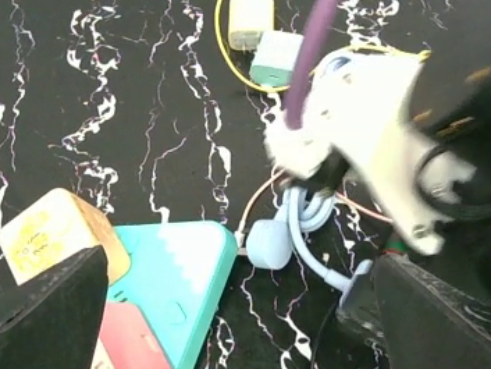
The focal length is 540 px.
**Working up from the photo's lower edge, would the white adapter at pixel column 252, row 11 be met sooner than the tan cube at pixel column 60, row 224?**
No.

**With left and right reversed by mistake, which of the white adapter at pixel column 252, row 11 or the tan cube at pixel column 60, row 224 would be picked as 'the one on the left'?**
The white adapter.

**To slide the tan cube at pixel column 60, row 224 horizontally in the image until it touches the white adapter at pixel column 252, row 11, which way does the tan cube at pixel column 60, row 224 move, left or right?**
Right.

